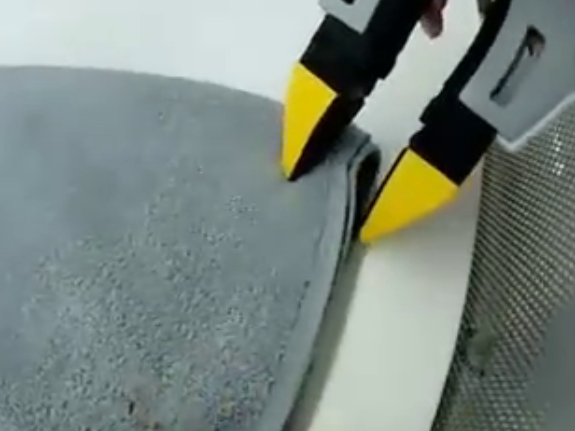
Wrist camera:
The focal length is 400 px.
Distance of the spot at (381, 271) from the lens?
A) 3.5 centimetres
B) 31.0 centimetres
C) 14.9 centimetres
D) 7.2 centimetres
C
Distance of the spot at (224, 357) from the lens?
A) 26.3 centimetres
B) 12.2 centimetres
C) 5.7 centimetres
D) 56.6 centimetres
B
Distance of the spot at (301, 34) from the lens?
A) 23.5 centimetres
B) 42.7 centimetres
A
Distance of the spot at (404, 41) from the lens?
A) 12.8 centimetres
B) 5.7 centimetres
C) 8.6 centimetres
D) 19.2 centimetres
A
Distance of the spot at (277, 372) from the lens?
A) 6.4 centimetres
B) 12.1 centimetres
C) 1.8 centimetres
D) 3.4 centimetres
B
Distance of the spot at (286, 316) from the lens?
A) 13.1 centimetres
B) 21.7 centimetres
A
